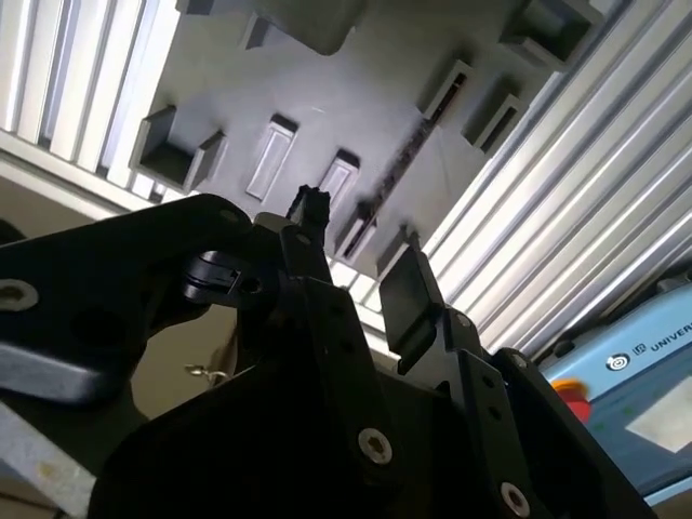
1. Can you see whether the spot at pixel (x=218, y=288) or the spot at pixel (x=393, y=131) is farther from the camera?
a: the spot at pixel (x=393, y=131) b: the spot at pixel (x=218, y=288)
a
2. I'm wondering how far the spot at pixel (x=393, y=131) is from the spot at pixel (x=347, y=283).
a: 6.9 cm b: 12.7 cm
b
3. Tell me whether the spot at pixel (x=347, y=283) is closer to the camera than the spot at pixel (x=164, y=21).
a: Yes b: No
b
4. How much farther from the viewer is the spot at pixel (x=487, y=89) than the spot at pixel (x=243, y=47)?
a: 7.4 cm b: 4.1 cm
b
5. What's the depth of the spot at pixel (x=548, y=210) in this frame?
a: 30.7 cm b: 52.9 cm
a
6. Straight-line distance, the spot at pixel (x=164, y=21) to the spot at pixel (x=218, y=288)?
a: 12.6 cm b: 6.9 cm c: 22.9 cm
c
